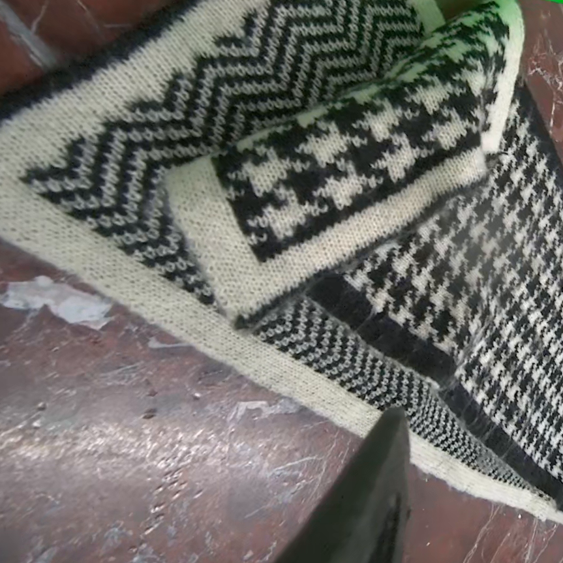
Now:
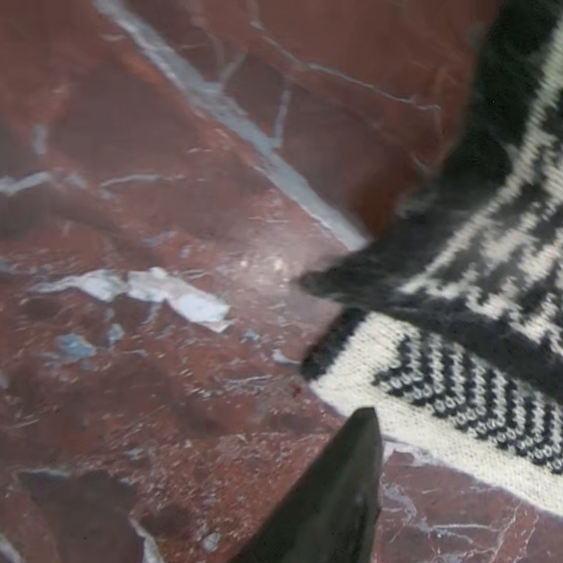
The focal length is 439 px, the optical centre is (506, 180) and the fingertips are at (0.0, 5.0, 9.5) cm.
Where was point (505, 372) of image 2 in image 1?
[324, 308]
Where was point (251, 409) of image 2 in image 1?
[115, 399]
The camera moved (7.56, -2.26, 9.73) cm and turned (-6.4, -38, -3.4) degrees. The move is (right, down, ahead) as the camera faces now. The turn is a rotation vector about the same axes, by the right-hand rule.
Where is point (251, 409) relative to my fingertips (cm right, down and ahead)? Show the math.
In image 1: (115, 399)
Lens distortion: small
Without the rotation = (115, 399) rotated by (6.4, 38, 3.4) degrees = (477, 284)
Disparity in x = 477 - 251 = 226 px
Pixels from centre = 477 - 506 = -29 px
Depth = (focal length * move right - pixels from centre * move ahead) / disparity = (439 * 7.56 - (-29) * 9.73) / 226 = (3318.84 - (-282.17)) / 226 = 3601.01 / 226 = 15.9 cm
Right of the camera ~ -9.2 cm
Down from the camera ~ 7.8 cm
From the fingertips = (right, down, depth) - fingertips = (-9.2, 7.8, 15.9) - (0.0, 5.0, 9.5) = (-9.2, 2.8, 6.4) cm
Between the fingers? no
